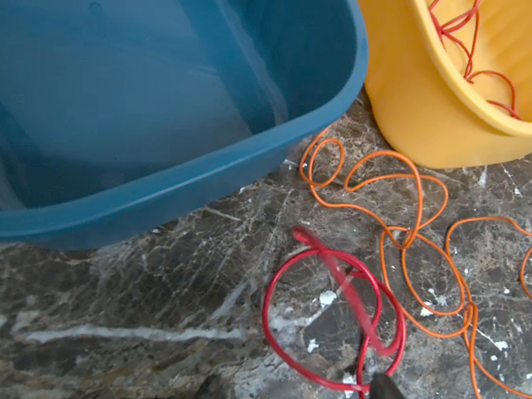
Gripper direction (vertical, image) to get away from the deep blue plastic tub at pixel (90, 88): down.
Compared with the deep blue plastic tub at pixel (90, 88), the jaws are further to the right in the image.
